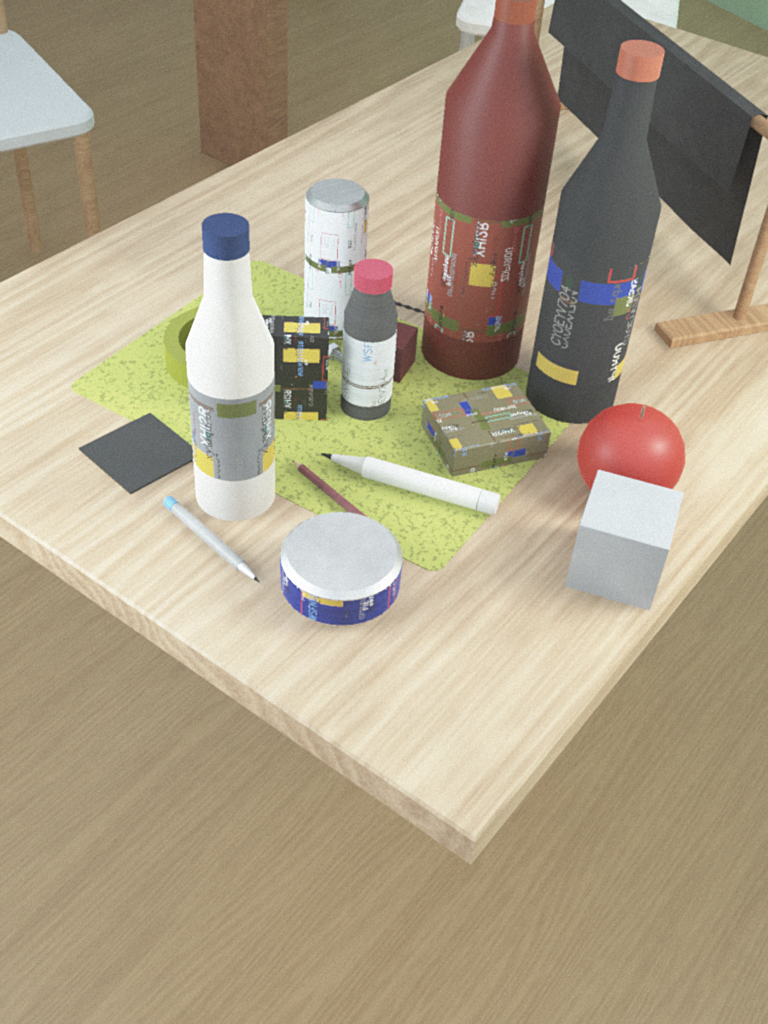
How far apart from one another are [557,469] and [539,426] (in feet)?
0.125

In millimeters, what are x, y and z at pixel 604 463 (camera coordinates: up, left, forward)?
(36, -164, 876)

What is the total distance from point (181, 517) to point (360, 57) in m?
2.759

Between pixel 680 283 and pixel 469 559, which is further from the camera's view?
pixel 680 283

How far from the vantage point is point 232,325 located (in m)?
0.774

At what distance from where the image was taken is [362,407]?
38.03 inches

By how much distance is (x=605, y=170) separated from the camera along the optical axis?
850 mm

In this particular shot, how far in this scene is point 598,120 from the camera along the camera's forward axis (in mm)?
1293

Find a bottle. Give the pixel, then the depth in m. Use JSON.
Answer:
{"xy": [599, 253], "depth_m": 0.878}

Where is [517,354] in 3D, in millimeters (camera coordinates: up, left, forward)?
(138, -117, 1036)

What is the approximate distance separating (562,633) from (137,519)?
1.058 feet

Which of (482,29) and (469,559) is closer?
(469,559)

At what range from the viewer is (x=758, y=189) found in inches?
51.61

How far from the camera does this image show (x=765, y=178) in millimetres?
1331

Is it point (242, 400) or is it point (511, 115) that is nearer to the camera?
point (242, 400)

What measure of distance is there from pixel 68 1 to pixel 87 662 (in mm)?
2525

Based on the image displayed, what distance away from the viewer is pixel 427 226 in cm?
121.1

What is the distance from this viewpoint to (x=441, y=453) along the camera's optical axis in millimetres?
942

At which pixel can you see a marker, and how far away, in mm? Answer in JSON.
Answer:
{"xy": [420, 482], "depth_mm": 903}
